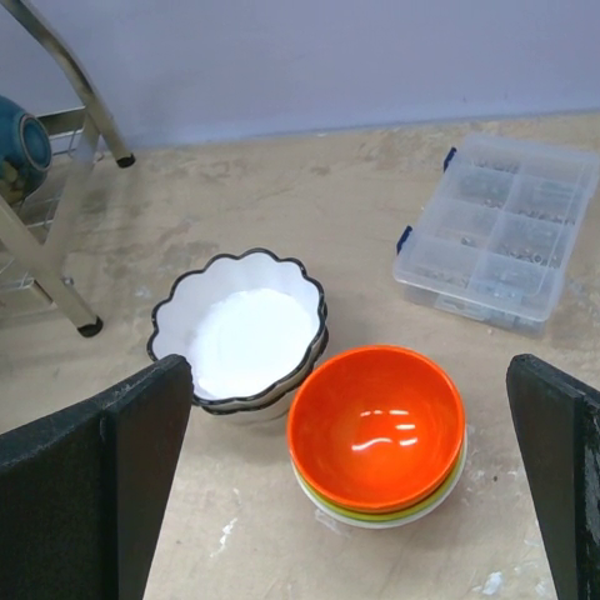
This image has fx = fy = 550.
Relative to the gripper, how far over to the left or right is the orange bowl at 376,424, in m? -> 0.016 meters right
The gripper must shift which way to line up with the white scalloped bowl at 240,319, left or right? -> Left
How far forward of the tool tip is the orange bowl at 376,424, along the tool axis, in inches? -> 3.6 inches
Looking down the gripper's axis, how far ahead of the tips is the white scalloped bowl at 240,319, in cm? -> 20.3 centimeters
